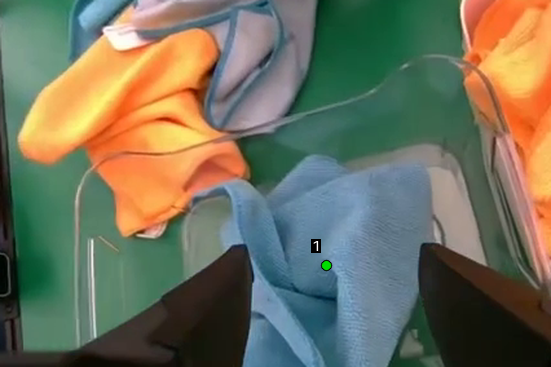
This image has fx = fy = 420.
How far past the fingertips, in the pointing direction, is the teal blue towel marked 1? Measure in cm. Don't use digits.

Eleven centimetres

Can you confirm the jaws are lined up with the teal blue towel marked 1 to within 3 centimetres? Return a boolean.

False

